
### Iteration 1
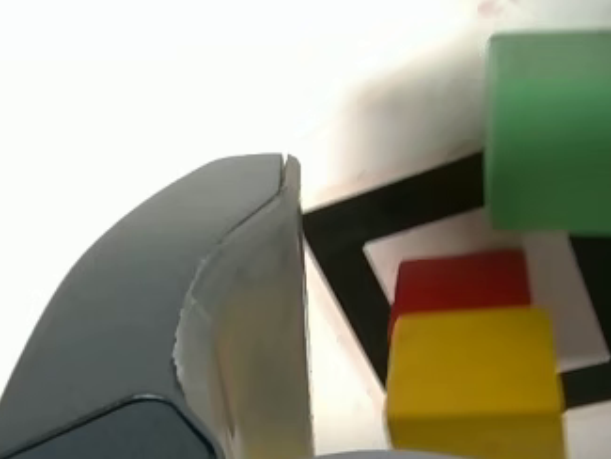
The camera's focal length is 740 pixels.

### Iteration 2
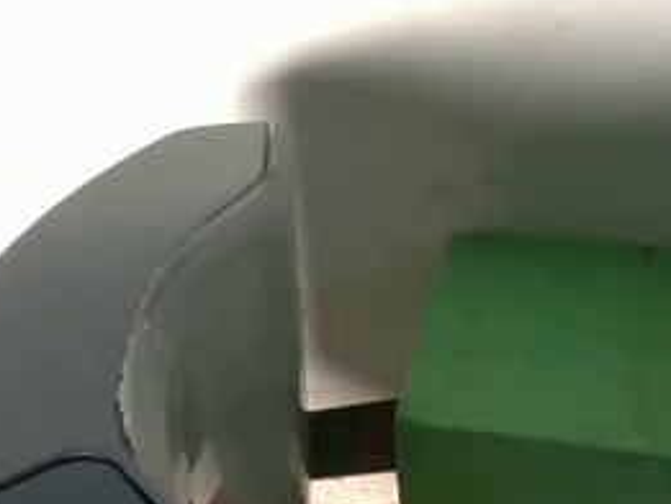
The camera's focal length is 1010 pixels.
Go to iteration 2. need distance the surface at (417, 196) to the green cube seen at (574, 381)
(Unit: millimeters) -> 39 millimetres
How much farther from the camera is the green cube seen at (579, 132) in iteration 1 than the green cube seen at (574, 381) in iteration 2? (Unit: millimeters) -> 42 millimetres
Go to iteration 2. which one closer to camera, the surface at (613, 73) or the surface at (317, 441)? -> The surface at (613, 73)
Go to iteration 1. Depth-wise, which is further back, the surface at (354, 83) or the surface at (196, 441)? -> The surface at (354, 83)
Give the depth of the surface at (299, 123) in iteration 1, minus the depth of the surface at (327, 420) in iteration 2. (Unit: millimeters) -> 35 millimetres
